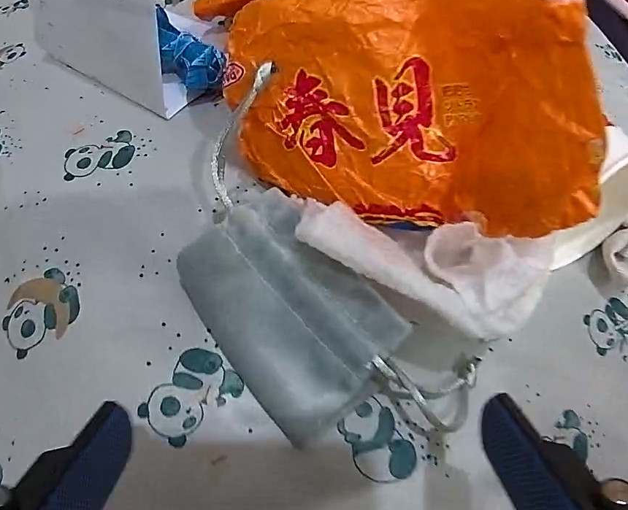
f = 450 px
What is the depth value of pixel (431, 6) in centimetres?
11.6
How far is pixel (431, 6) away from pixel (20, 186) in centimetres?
18.3
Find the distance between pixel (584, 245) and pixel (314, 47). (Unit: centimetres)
15.4
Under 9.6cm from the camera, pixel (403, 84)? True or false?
false
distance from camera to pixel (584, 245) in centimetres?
18.8
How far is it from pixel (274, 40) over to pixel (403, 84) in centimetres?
4.3
